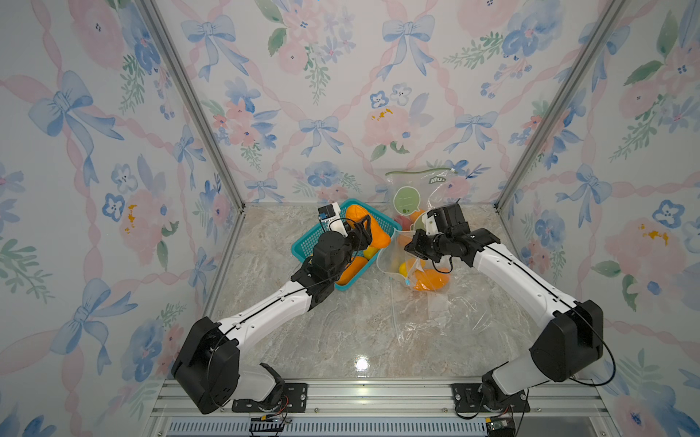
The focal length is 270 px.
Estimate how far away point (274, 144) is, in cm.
103.9
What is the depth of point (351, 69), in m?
0.838
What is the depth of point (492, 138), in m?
1.017
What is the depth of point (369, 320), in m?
0.904
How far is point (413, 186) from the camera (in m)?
0.978
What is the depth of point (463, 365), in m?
0.815
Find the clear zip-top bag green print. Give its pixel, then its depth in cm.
(411, 192), 97.5 cm
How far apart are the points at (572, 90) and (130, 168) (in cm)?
126.1
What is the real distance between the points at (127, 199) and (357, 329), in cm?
71.1
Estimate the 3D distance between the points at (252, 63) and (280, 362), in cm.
91.1
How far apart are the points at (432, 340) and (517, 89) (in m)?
0.852
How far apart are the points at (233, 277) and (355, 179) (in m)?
0.620
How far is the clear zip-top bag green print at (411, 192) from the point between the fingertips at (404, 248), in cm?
24.2
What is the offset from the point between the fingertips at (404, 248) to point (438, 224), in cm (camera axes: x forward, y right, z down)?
-16.3, 5.4, -6.9
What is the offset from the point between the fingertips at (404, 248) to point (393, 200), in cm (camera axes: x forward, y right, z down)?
13.0, -1.5, -16.4
